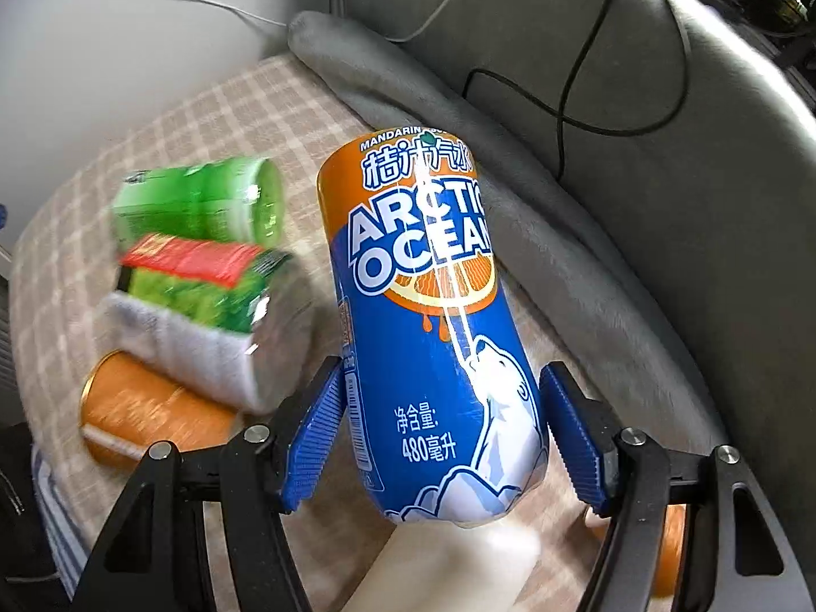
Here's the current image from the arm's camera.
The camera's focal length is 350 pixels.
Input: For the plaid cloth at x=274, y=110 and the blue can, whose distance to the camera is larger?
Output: the plaid cloth
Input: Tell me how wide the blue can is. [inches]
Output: 2.0 inches
